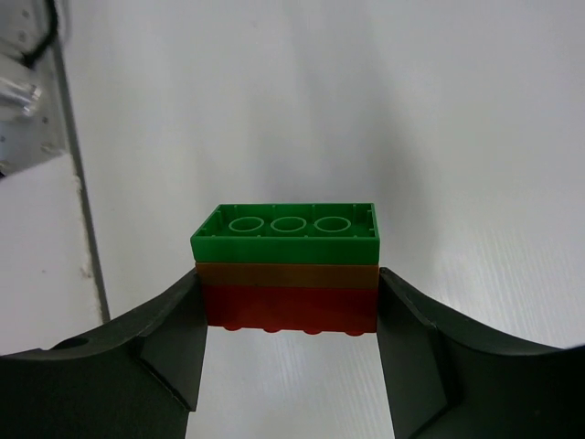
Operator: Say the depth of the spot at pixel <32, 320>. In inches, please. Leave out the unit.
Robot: 14.2
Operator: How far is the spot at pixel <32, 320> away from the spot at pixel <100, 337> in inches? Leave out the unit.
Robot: 14.5
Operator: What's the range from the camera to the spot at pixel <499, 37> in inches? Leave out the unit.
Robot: 10.4
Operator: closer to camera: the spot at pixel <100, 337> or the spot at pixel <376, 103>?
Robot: spot at pixel <100, 337>
